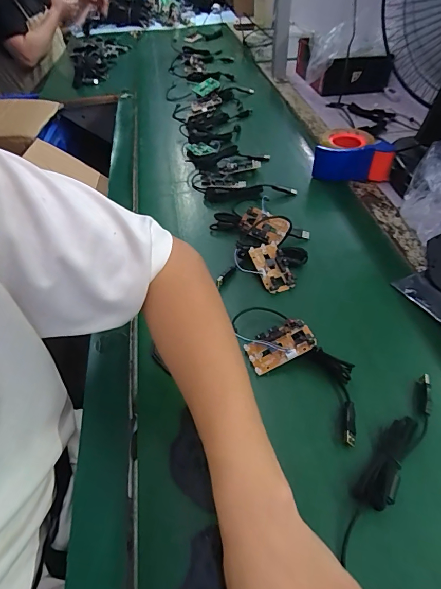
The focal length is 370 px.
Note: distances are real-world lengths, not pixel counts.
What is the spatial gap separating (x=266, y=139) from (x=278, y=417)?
693 millimetres

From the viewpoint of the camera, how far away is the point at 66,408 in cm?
44.9

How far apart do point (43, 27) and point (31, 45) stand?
4.40 inches

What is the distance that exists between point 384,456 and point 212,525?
0.175 m

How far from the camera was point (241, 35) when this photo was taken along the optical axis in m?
1.709

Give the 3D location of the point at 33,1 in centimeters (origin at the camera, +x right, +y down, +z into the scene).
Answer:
(-78.3, -121.6, 161.4)

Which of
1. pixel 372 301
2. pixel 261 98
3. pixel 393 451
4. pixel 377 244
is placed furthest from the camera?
pixel 261 98

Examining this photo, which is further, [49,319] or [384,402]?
[384,402]

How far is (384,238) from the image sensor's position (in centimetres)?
61.4

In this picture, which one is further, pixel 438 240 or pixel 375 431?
pixel 438 240

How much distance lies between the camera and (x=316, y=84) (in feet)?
3.584

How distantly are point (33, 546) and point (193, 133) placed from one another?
0.852m

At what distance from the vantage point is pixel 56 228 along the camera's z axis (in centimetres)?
27.0

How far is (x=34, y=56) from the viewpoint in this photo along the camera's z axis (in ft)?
4.923

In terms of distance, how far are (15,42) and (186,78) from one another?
2.390ft

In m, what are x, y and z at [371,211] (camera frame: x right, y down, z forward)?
(0.267, -0.143, 0.665)

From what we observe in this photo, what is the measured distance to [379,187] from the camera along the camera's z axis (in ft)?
2.392

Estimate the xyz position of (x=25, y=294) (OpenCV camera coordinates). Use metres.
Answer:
(-0.147, 0.001, 0.280)

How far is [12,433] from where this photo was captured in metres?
0.323

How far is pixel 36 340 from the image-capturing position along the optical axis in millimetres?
329

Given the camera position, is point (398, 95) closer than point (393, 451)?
No

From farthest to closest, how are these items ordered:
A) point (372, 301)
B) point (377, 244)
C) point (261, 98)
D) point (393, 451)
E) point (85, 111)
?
point (85, 111) → point (261, 98) → point (377, 244) → point (372, 301) → point (393, 451)

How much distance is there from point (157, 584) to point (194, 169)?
71.3cm
